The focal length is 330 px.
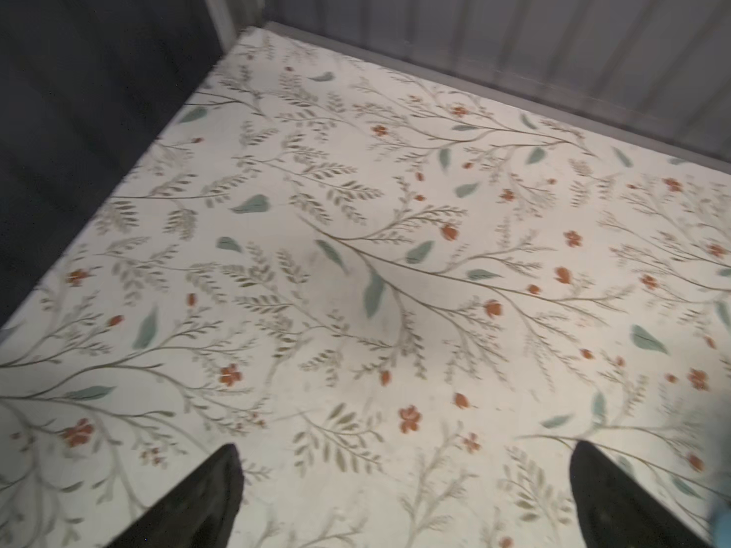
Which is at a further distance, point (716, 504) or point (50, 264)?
point (50, 264)

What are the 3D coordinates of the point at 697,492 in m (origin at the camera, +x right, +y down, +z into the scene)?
(0.233, 0.143, 0.207)

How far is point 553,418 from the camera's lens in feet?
0.751

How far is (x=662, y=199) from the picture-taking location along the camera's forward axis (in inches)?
12.16

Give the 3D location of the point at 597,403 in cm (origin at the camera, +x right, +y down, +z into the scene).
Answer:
(17.6, 9.1, 23.2)

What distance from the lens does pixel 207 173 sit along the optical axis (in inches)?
12.47

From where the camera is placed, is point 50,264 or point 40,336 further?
point 50,264

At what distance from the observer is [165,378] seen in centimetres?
24.6

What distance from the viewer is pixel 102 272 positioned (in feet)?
0.913

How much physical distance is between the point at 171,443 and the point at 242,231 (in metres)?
0.150

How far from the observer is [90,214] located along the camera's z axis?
0.346 m

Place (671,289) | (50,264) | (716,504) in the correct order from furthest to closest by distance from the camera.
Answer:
(50,264) → (671,289) → (716,504)

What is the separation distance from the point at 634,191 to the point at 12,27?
20.68 inches

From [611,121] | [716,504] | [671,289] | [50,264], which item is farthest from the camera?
[611,121]

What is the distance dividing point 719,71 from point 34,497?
63.8 cm

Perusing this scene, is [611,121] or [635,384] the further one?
[611,121]

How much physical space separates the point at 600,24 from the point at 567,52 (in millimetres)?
36

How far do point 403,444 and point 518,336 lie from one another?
117mm

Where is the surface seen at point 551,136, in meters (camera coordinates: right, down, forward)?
(0.205, -0.141, 0.342)

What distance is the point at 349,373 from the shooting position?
24.5cm

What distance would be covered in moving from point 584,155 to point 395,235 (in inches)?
9.01

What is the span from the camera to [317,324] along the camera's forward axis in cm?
26.0

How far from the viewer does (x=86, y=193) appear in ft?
1.109
